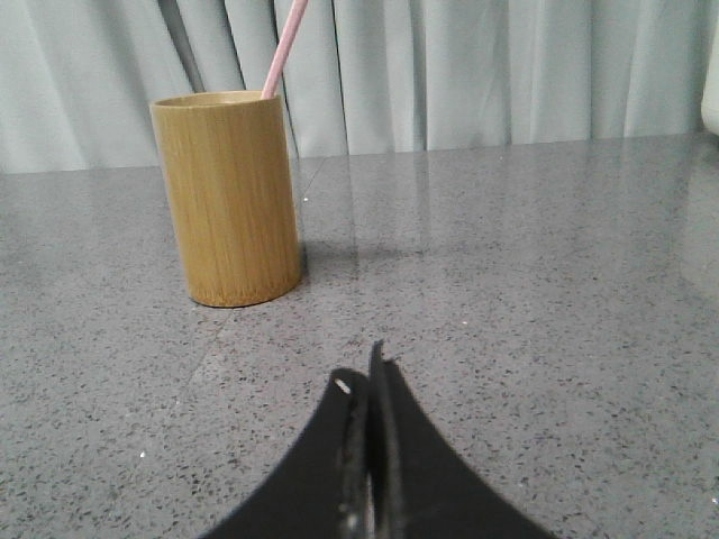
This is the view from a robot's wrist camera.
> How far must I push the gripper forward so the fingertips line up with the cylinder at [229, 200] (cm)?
23.1 centimetres.
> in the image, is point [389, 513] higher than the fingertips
No.
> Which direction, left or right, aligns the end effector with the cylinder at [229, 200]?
Left.
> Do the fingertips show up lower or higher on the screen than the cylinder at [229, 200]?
Lower.
